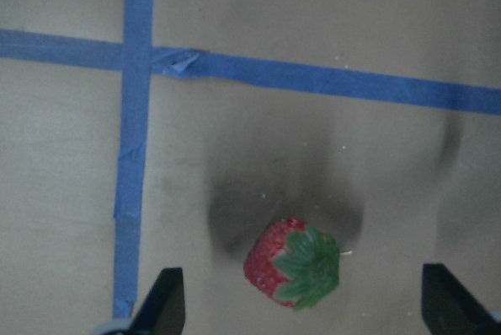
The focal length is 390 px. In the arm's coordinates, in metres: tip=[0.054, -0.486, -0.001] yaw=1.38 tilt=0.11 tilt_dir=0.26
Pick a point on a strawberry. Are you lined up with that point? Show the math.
Strawberry: pixel (290, 265)
Spot straight below the gripper: (300, 274)
Offset right in the picture ≈ -0.005 m
Offset up in the picture ≈ 0.017 m
Picture right, in the arm's axes = (cos(yaw), sin(yaw)) = (cos(1.38), sin(1.38)) = (0.190, 0.982)
Picture up, in the arm's axes = (-sin(yaw), cos(yaw)) = (-0.982, 0.190)
Move = offset right * picture right + offset up * picture up = -0.005 * (0.190, 0.982) + 0.017 * (-0.982, 0.190) = (-0.018, -0.002) m
Goal = tip + move = (0.054, -0.486) + (-0.018, -0.002) = (0.036, -0.488) m
Length of the move = sqrt((-0.018)^2 + (-0.002)^2) = 0.018 m
Lined up (within 0.02 m)? 0.018 < 0.02, so yes
